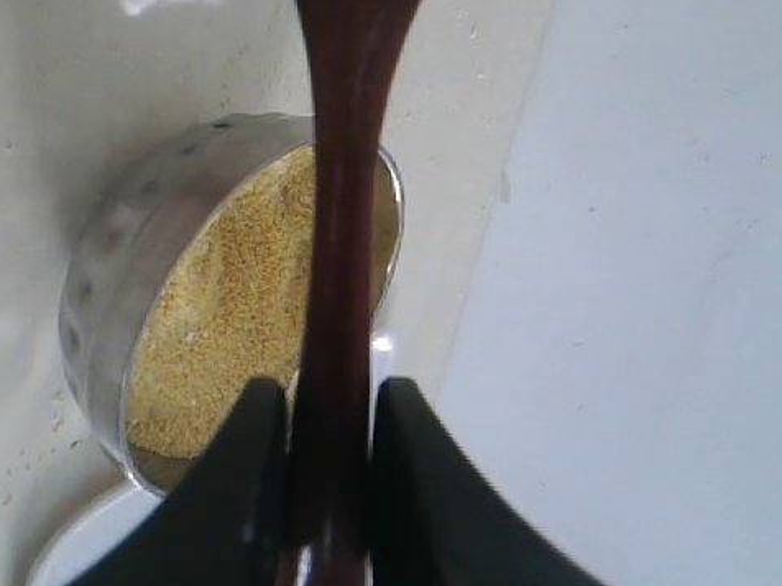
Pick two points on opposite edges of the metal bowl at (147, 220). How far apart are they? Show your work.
True size ≈ 10.4 cm
Edges: (100, 441), (220, 121)
Apparent size = sqrt((220 - 100)^2 + (441 - 121)^2) = 342 px
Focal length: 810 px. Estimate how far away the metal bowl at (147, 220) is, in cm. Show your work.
Depth = focal length * true size / apparent size = 810 * 10.4 / 342 = 24.6 cm
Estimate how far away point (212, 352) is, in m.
0.293
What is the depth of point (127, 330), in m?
0.221
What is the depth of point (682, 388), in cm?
52.5
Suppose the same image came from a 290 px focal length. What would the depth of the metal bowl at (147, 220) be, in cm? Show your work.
Depth = focal length * true size / apparent size = 290 * 10.4 / 342 = 8.8 cm
